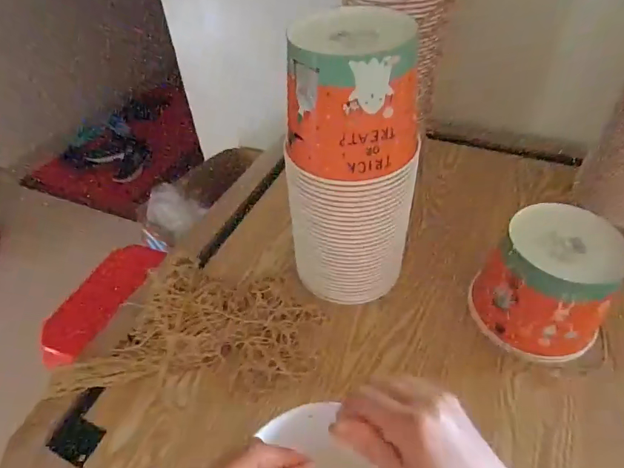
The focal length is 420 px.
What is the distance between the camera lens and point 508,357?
21.24 inches

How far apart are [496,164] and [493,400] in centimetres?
49.5

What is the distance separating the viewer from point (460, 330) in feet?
1.903

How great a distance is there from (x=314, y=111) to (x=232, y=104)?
1035 mm

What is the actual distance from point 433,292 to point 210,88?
1050 millimetres

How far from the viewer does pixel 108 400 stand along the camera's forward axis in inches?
20.38

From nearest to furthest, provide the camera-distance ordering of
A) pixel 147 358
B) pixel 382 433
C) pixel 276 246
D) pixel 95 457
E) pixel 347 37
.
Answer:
pixel 382 433, pixel 347 37, pixel 95 457, pixel 147 358, pixel 276 246

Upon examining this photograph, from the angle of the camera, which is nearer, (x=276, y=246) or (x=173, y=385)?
(x=173, y=385)

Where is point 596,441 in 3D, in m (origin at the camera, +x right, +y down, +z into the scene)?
(0.324, 0.237, 0.478)

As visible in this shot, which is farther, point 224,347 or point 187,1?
point 187,1

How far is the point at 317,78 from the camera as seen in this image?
0.397 metres

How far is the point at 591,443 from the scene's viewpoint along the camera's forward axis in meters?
0.476

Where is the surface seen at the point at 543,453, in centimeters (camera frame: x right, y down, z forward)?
(25.6, 24.3, 46.4)

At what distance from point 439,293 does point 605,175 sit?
1.275 ft

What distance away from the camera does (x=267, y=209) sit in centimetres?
69.2

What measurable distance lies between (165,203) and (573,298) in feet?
3.146

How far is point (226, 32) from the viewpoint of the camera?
124.9 centimetres

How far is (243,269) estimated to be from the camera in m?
0.679

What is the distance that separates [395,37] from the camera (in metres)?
0.406

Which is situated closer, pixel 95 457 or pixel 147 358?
pixel 95 457

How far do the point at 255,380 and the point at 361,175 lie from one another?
0.941ft

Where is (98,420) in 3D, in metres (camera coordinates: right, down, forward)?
(-0.258, 0.225, 0.505)

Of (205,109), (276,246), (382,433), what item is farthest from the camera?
(205,109)
